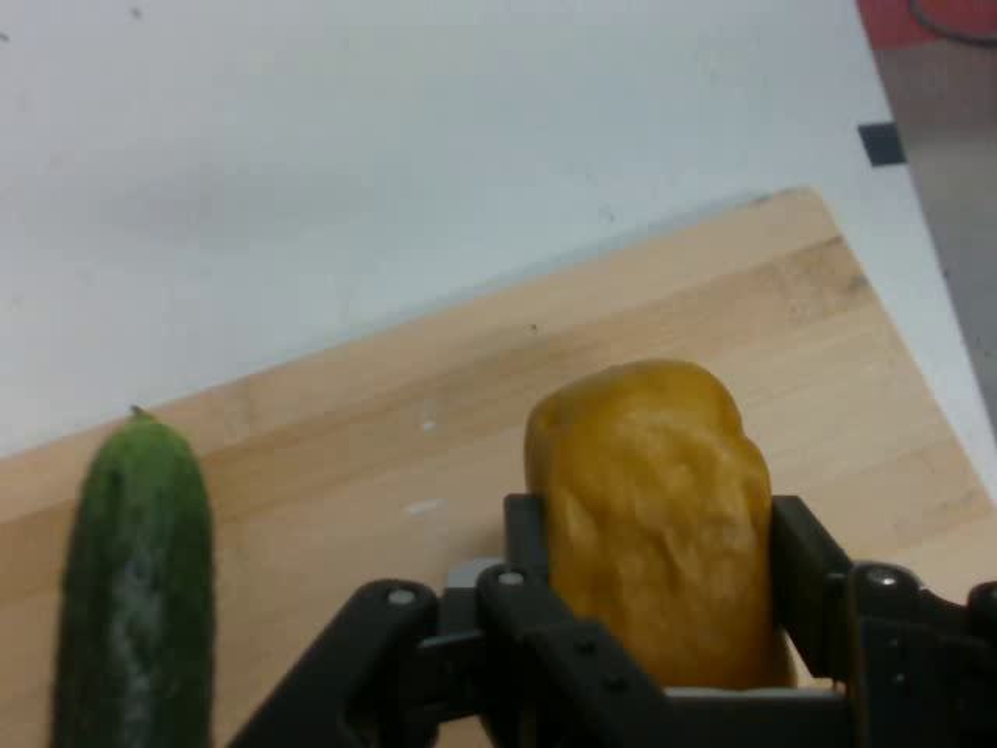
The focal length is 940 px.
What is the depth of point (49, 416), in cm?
29.8
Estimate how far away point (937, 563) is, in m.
0.27
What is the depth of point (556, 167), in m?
0.33
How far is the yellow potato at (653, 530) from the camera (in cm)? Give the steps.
Real size ~ 4.0 cm
Edge pixels: (549, 544), (770, 516)
Size in the image = sqrt((770 - 549)**2 + (544 - 516)**2) = 223 px
Distance from the camera = focal length * real size / size in the image = 940 * 4.0 / 223 = 16.9 cm
